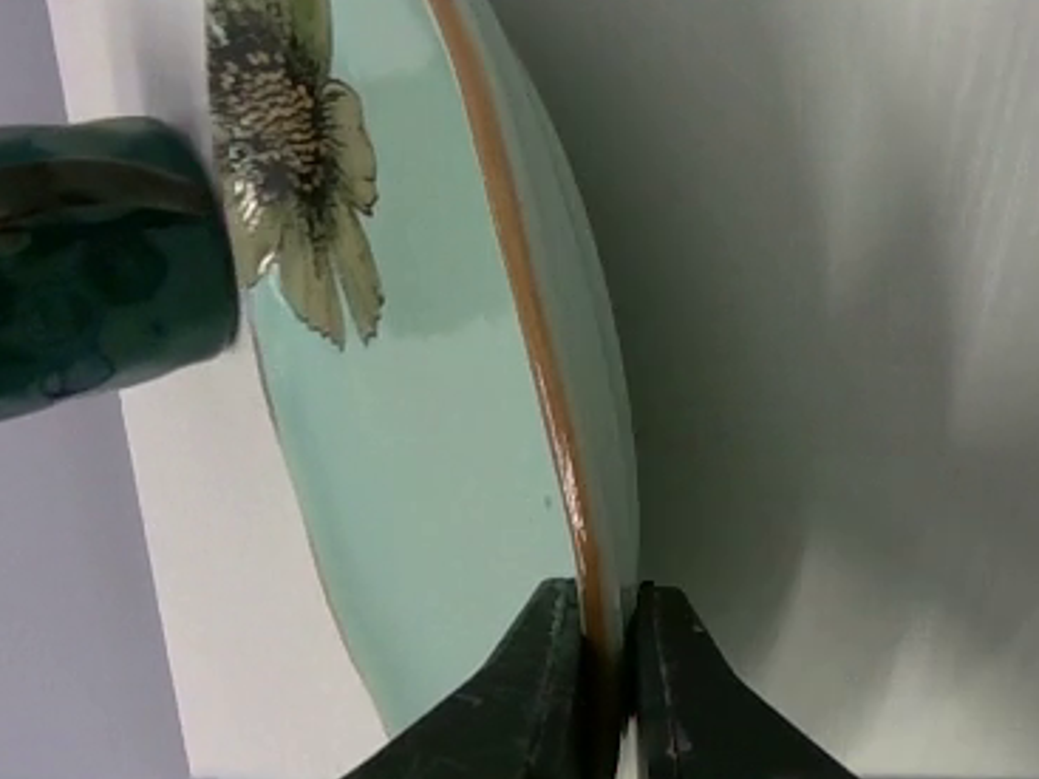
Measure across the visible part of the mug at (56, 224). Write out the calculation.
Physical span: about 7.8 cm
Edges: (30, 125), (99, 385)
Span in pixels = sqrt((99 - 30)^2 + (385 - 125)^2) = 269 px
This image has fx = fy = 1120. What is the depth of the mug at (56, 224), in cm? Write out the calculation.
Distance from the camera = focal length * physical span / span in pixels = 1120 * 7.8 / 269 = 32.5 cm
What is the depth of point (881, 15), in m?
0.127
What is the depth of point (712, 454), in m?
0.175
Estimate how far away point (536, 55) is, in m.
0.186
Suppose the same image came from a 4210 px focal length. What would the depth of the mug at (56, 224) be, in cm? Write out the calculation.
Distance from the camera = focal length * physical span / span in pixels = 4210 * 7.8 / 269 = 122.1 cm
